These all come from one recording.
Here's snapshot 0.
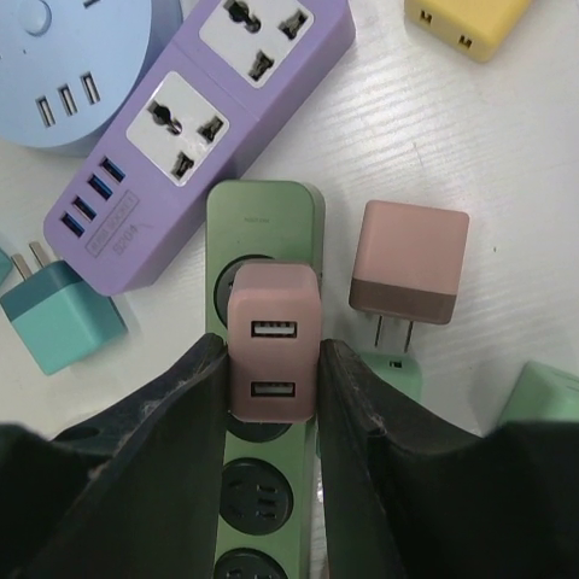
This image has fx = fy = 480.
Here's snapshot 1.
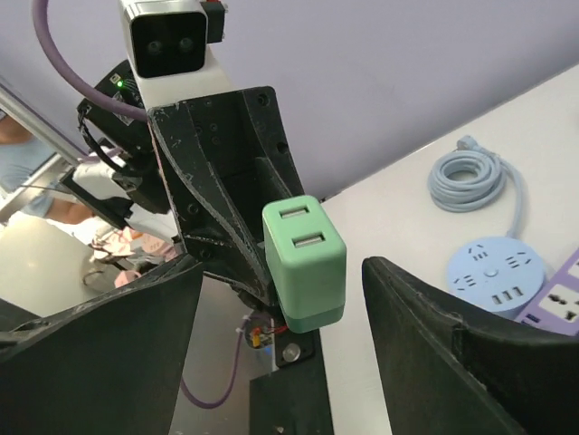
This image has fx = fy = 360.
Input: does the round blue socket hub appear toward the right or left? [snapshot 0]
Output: left
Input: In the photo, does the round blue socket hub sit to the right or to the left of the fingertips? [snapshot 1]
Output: right
